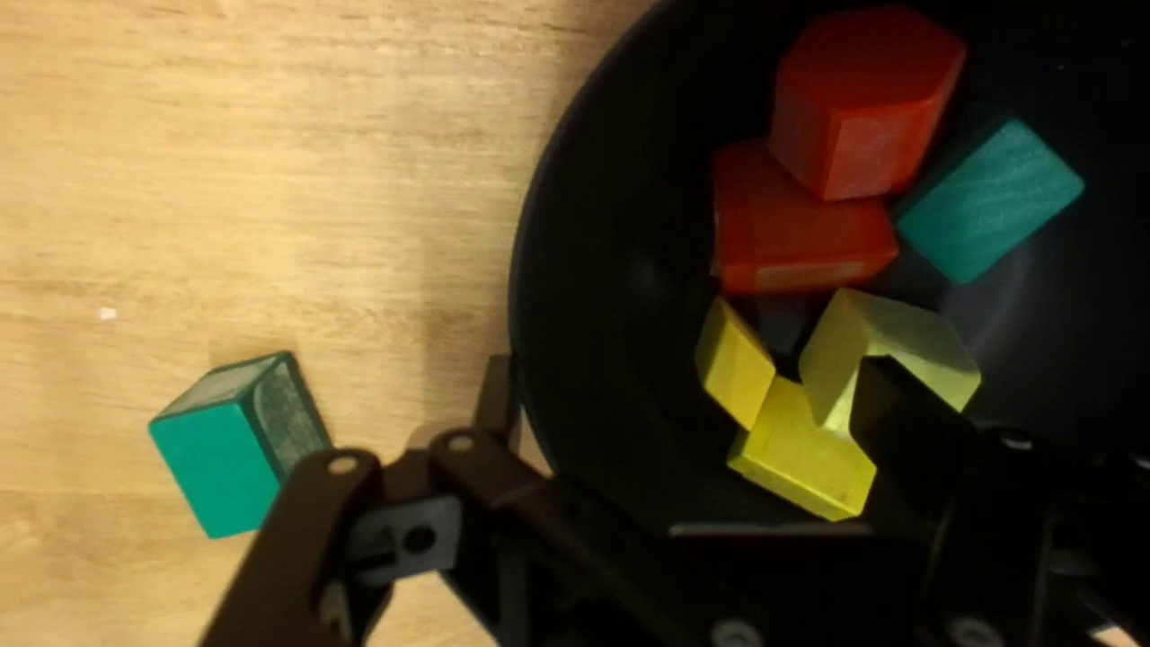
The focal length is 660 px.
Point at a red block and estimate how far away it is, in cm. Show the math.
Pixel: (872, 64)
Edges: (780, 65), (932, 133)
Span in the image = √((932 − 780)² + (133 − 65)²) = 167 px
Physical span ≈ 3.8 cm
Distance from the camera = focal length × physical span / span in the image = 660 × 3.8 / 167 = 15.0 cm
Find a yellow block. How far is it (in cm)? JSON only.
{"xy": [792, 456], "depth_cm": 18.6}
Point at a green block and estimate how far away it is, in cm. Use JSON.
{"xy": [237, 429], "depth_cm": 17.7}
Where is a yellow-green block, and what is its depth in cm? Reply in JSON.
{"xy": [868, 326], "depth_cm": 16.8}
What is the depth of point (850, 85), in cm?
14.7
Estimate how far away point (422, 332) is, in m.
0.209
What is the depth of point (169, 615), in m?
0.246
